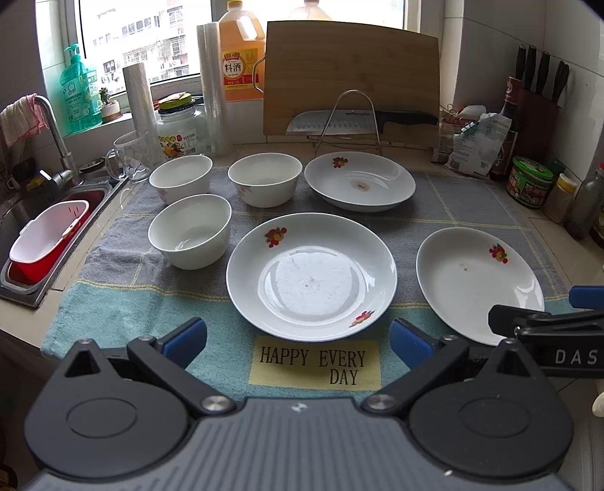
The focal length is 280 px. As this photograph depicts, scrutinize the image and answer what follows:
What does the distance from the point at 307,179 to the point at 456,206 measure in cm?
25.7

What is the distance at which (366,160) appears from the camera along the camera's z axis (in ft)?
1.59

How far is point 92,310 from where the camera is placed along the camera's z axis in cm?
28.2

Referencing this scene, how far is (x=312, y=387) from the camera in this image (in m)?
0.23

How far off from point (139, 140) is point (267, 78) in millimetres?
276

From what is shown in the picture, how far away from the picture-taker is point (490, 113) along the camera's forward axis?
0.42m

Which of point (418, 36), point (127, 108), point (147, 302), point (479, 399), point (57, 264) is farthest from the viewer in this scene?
point (127, 108)

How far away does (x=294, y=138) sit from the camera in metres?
0.60

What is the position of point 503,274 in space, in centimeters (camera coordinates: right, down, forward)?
(27.3, 2.7, 30.3)

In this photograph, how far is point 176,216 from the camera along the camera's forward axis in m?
0.35

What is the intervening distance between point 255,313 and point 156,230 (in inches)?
6.75

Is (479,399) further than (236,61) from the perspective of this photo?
No

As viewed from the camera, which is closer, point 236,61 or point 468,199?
point 468,199

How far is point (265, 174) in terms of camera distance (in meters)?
0.45

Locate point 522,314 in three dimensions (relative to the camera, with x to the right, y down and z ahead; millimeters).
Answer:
(121, 32, 114)

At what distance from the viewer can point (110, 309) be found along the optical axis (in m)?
0.28

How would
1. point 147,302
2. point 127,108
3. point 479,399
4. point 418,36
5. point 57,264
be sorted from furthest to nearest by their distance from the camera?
point 127,108
point 418,36
point 57,264
point 147,302
point 479,399

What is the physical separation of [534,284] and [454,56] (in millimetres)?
521

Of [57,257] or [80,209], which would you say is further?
[80,209]

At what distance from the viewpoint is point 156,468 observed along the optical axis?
36 mm

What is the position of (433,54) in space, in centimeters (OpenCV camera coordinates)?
(27.2, -40.3, 41.1)

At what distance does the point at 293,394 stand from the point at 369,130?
46.1cm

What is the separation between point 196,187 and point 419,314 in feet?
1.15
